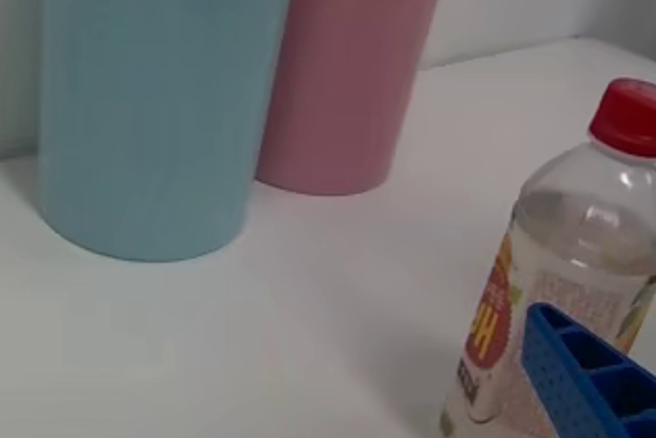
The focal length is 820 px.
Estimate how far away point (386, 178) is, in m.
0.632
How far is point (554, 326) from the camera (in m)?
0.141
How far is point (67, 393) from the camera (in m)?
0.384
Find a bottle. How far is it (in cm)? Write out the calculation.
Position in the image: (598, 232)
Edges: (499, 257), (640, 323)
Apparent size = sqrt((640 - 499)**2 + (323 - 257)**2) = 156 px
Actual size ~ 5.8 cm
Distance = focal length * actual size / apparent size = 820 * 5.8 / 156 = 30.5 cm
